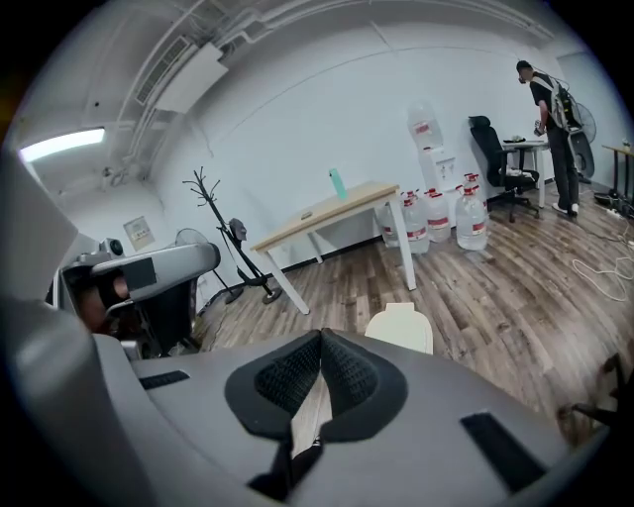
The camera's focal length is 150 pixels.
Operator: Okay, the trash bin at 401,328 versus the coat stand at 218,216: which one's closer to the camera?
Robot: trash bin
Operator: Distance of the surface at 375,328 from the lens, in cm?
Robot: 54.2
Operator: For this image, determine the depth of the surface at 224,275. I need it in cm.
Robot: 306.6
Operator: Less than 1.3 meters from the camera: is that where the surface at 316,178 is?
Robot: No
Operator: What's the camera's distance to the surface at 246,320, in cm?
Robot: 184.1
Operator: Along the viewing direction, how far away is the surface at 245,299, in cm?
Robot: 243.8
